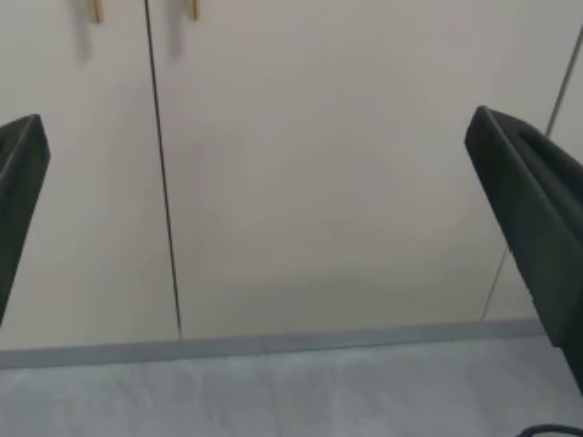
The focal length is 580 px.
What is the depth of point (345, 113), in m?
0.564
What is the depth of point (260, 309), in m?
0.721
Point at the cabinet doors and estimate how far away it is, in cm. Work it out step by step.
Pixel: (360, 99)
Edges: (158, 85), (559, 85)
Apparent size = 559 − 158 = 401 px
Actual size ≈ 39.6 cm
Distance = focal length × actual size ÷ apparent size = 580 × 39.6 ÷ 401 = 57.3 cm
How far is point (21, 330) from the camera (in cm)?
71.2
